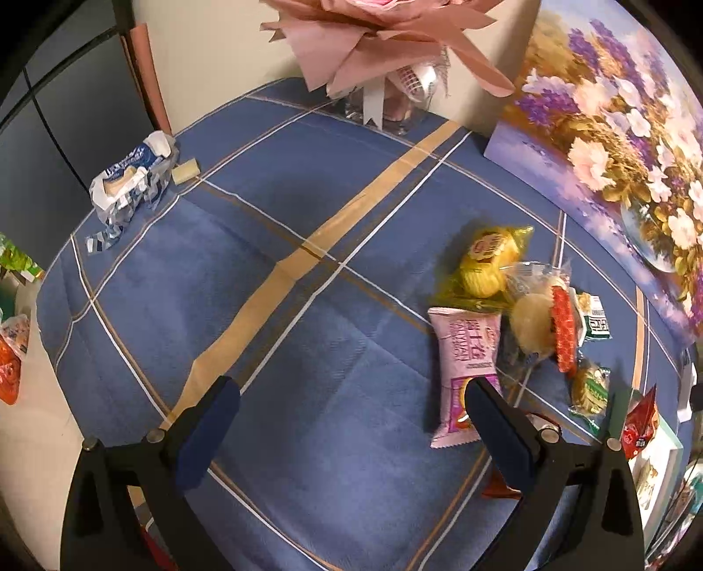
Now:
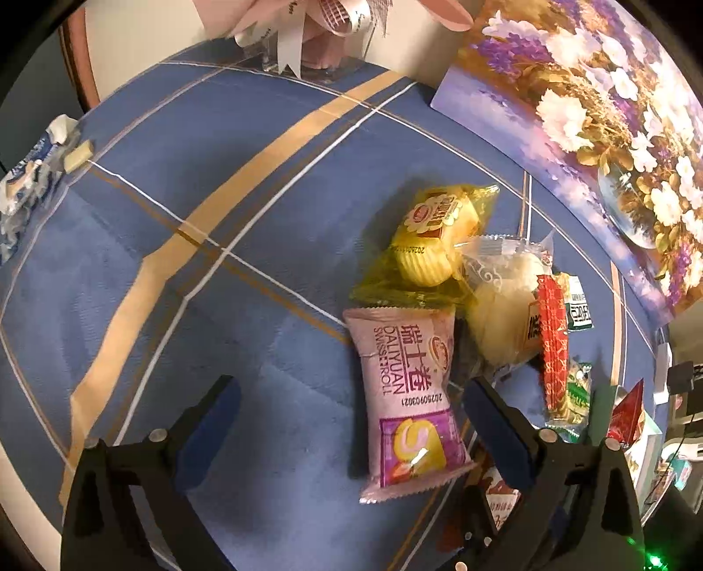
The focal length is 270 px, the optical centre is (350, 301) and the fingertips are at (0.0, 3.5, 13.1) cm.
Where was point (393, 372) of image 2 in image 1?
[461, 347]
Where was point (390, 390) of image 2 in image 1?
[459, 358]
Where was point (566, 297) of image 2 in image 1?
[586, 311]
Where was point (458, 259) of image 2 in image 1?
[503, 278]
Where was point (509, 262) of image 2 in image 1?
[538, 280]
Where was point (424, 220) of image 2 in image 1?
[481, 251]
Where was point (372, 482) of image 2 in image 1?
[442, 426]
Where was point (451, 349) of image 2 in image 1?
[498, 337]
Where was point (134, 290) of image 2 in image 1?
[265, 285]
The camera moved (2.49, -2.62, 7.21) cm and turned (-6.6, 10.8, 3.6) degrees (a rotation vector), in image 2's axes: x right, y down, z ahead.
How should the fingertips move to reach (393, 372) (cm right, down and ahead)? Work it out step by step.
Same point in image 1: (461, 347)
Lens distortion: small
Without the rotation = (461, 347) rotated by (6.6, -10.8, -3.6) degrees = (406, 309)
Shift in y = 309 - 372 = -63 px
Pixels from centre = 309 - 301 = 8 px
Depth = (focal length * move down - pixels from centre * move ahead) / shift = (270 * (-2.62) - 8 * 7.21) / (-63) = (-707.4 - 57.68) / (-63) = -765.08 / (-63) = 12.1 cm
Right of the camera = (x - centre x) * depth / focal length = (393 - 350) * 12.1 / 270 = 1.9 cm
Down from the camera = (y - centre y) * depth / focal length = (372 - 301) * 12.1 / 270 = 3.2 cm
Offset = (right, down, depth) - fingertips = (1.9, 3.2, 12.1) - (0.0, 3.5, 13.1) = (1.9, -0.3, -1.0) cm
Would the fingertips close on that exact spot? maybe
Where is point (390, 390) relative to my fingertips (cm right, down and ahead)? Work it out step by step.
Same point in image 1: (459, 358)
Lens distortion: small
Without the rotation = (459, 358) rotated by (6.6, -10.8, -3.6) degrees = (404, 319)
Shift in y = 319 - 390 = -71 px
Pixels from centre = 319 - 301 = 18 px
Depth = (focal length * move down - pixels from centre * move ahead) / shift = (270 * (-2.62) - 18 * 7.21) / (-71) = (-707.4 - 129.78) / (-71) = -837.18 / (-71) = 11.8 cm
Right of the camera: about 1.9 cm
Down from the camera: about 4.1 cm
Offset = (right, down, depth) - fingertips = (1.9, 4.1, 11.8) - (0.0, 3.5, 13.1) = (1.9, 0.6, -1.3) cm
Would the fingertips close on that exact spot? yes
